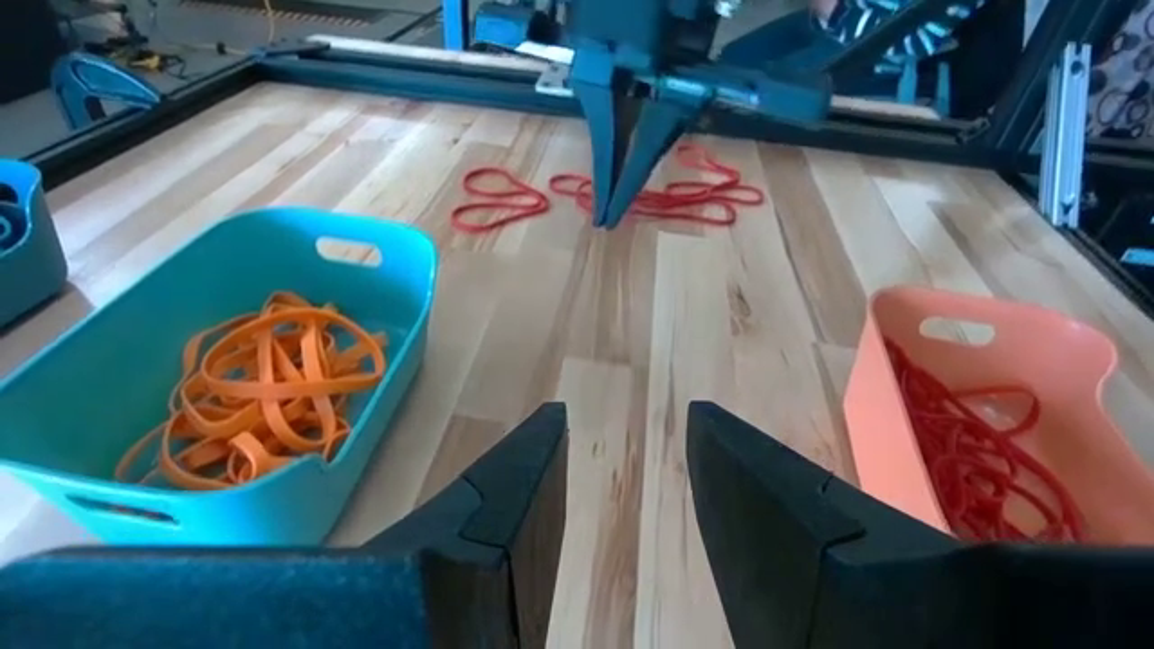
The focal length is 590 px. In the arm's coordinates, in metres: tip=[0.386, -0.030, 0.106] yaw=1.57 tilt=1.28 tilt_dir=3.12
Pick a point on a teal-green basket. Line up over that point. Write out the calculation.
Teal-green basket: at (163, 310)
Where the gripper would land: below the picture
Offset right in the picture ≈ -0.176 m
Offset up in the picture ≈ 0.115 m
Picture right, in the arm's axes = (cos(yaw), sin(yaw)) = (cos(1.57), sin(1.57)) = (0.001, 1.000)
Picture up, in the arm's axes = (-sin(yaw), cos(yaw)) = (-1.000, 0.001)
Move = offset right · picture right + offset up · picture up = -0.176 · (0.001, 1.000) + 0.115 · (-1.000, 0.001) = (-0.115, -0.176) m
Goal = tip + move = (0.386, -0.030) + (-0.115, -0.176) = (0.271, -0.206) m
Length of the move = √((-0.115)² + (-0.176)²) = 0.210 m
Lined up already (within 0.02 m)? 0.210 ≥ 0.02, so no
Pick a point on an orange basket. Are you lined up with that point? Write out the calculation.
Orange basket: at (976, 433)
Where the gripper would land: below the picture
Offset right in the picture ≈ 0.178 m
Offset up in the picture ≈ 0.109 m
Picture right, in the arm's axes = (cos(yaw), sin(yaw)) = (cos(1.57), sin(1.57)) = (0.001, 1.000)
Picture up, in the arm's axes = (-sin(yaw), cos(yaw)) = (-1.000, 0.001)
Move = offset right · picture right + offset up · picture up = 0.178 · (0.001, 1.000) + 0.109 · (-1.000, 0.001) = (-0.109, 0.178) m
Goal = tip + move = (0.386, -0.030) + (-0.109, 0.178) = (0.277, 0.148) m
Length of the move = √((-0.109)² + 0.178²) = 0.209 m
Lined up (within 0.02 m)? 0.209 ≥ 0.02, so no
